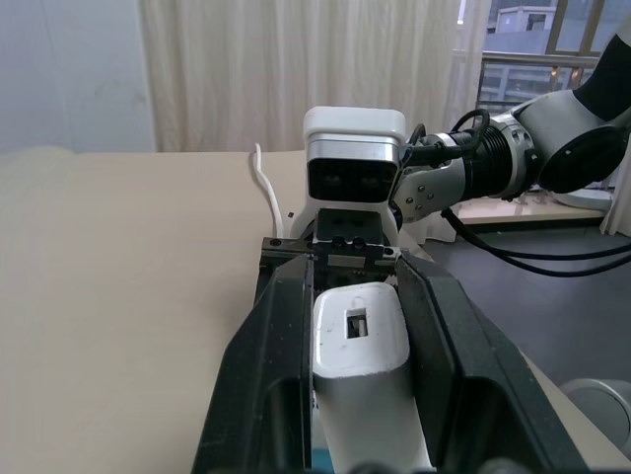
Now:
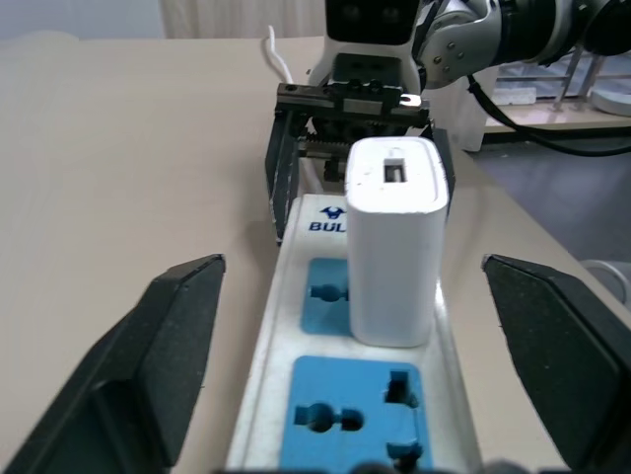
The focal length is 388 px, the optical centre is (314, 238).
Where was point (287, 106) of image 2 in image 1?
[272, 259]
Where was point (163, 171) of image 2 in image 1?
[149, 305]
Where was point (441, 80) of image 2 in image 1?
[414, 216]
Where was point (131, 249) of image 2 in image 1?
[112, 403]
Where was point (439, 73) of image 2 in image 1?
[412, 211]
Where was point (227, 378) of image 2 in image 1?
out of view
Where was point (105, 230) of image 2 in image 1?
[85, 379]
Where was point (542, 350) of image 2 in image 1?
on the gripper
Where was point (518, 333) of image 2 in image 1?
on the gripper
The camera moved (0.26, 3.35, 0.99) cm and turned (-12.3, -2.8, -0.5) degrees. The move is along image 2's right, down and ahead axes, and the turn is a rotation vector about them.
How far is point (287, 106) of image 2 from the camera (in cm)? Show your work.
Match in image 1: (272, 259)
Lens distortion: small
Without the rotation = (272, 259) rotated by (12.3, 2.8, 0.5) degrees = (291, 175)
Shift in y = 175 − 106 = 69 px
Pixels from centre = 175 − 238 = -63 px
Depth = (focal length × move down − pixels from centre × move ahead) ÷ shift = (388 × 3.35 − (-63) × 0.99) ÷ 69 = (1299.8 − (-62.37)) ÷ 69 = 1362.17 ÷ 69 = 19.7 cm
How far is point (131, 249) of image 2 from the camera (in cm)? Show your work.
Match in image 1: (112, 403)
Lens distortion: small
Without the rotation = (112, 403) rotated by (12.3, 2.8, 0.5) degrees = (146, 308)
Shift in y = 308 − 249 = 59 px
Pixels from centre = 308 − 238 = 70 px
Depth = (focal length × move down − pixels from centre × move ahead) ÷ shift = (388 × 3.35 − 70 × 0.99) ÷ 59 = (1299.8 − 69.3) ÷ 59 = 1230.5 ÷ 59 = 20.9 cm
